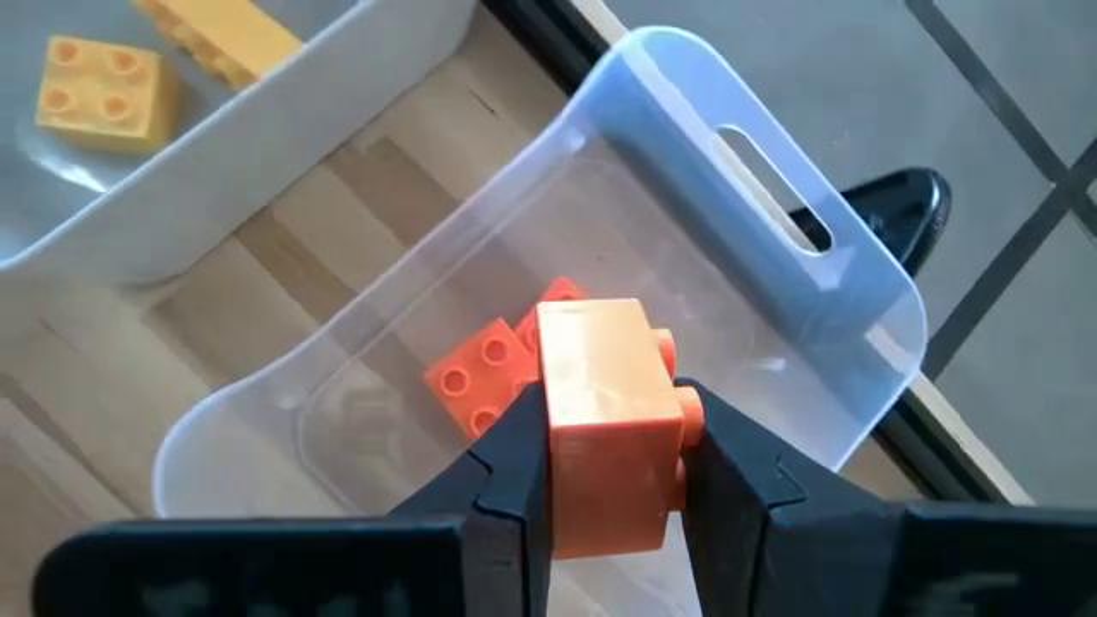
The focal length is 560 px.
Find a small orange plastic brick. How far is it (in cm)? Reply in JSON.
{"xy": [477, 379], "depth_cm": 17.9}
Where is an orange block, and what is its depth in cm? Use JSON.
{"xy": [626, 419], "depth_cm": 8.3}
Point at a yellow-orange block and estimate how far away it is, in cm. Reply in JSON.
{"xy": [108, 95], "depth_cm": 18.2}
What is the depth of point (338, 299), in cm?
21.6
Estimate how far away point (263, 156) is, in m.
0.174
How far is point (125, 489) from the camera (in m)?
0.194
